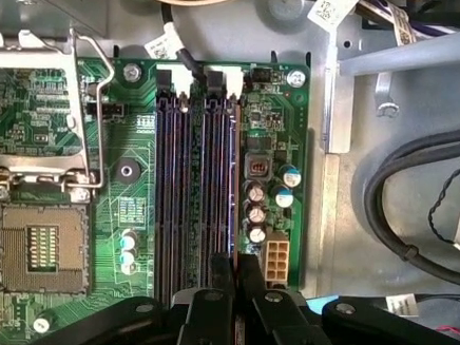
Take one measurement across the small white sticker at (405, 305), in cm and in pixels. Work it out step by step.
True span ≈ 1.3 cm
Endpoints: (387, 308), (416, 304)
Span in pixels = √((416 − 387)² + (308 − 304)²) = 29 px
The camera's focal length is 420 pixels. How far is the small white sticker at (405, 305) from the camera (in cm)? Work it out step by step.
Depth = focal length × true span ÷ span in pixels = 420 × 1.3 ÷ 29 = 18.8 cm
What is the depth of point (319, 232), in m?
0.205
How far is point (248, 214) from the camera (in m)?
0.180
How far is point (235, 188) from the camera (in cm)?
17.5
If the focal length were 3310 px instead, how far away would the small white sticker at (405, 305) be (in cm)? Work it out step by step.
Depth = focal length × true span ÷ span in pixels = 3310 × 1.3 ÷ 29 = 148.4 cm
